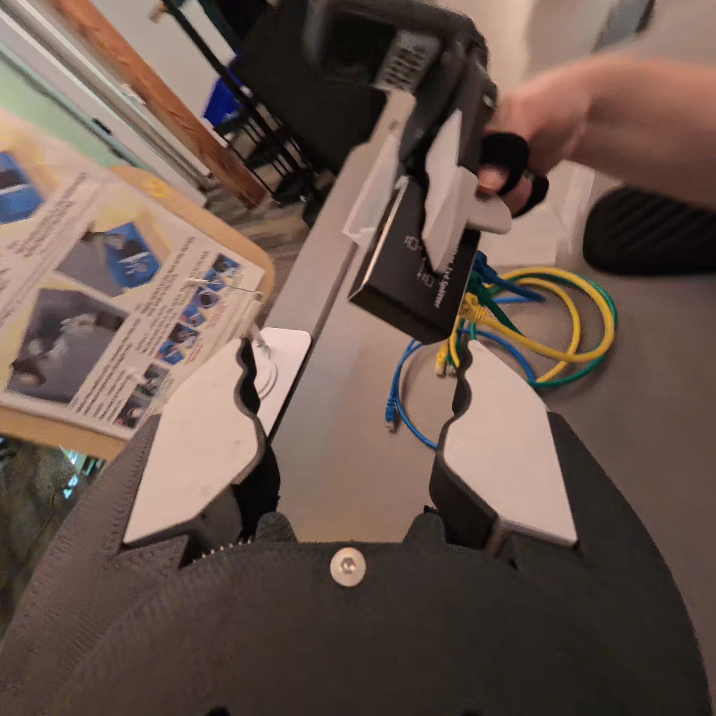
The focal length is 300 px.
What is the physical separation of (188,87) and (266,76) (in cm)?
458.3

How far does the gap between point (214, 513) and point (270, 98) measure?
1050 millimetres

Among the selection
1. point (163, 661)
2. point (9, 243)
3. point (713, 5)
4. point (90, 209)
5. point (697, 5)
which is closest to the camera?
point (163, 661)

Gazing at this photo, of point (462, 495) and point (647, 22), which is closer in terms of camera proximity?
point (462, 495)

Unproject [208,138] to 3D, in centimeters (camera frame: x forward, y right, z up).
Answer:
(250.9, -124.8, 183.3)

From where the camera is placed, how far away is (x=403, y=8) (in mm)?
177

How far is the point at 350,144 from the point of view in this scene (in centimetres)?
95.8

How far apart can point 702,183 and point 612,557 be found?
1.042 ft

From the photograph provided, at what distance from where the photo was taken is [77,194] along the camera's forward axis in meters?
0.34

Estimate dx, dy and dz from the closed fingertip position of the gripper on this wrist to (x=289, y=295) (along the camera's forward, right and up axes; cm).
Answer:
(51.4, -14.9, 12.7)

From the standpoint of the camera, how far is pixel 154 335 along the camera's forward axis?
15.01 inches

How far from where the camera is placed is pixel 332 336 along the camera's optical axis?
53.1 cm

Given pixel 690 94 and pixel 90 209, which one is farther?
pixel 90 209

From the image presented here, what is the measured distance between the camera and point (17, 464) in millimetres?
3480

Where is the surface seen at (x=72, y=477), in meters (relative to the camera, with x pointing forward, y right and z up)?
(2.540, -2.414, -1.008)

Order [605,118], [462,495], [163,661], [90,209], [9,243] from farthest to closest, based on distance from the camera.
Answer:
[90,209] → [9,243] → [605,118] → [462,495] → [163,661]

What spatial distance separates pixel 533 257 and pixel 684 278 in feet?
0.47

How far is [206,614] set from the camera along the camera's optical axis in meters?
0.04

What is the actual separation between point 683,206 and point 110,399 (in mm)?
665

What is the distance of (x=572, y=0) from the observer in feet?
2.05

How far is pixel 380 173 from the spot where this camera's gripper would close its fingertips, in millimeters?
462

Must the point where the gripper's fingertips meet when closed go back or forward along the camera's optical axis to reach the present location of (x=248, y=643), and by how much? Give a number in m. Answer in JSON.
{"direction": "back", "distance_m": 0.102}

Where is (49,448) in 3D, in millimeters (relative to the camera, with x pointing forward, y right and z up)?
(3155, -3237, -946)

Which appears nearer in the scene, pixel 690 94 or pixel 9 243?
pixel 690 94

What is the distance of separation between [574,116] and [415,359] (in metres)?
0.28

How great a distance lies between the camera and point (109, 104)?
3372 mm

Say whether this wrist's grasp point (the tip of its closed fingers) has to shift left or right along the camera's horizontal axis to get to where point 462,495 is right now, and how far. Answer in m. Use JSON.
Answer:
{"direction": "right", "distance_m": 0.023}
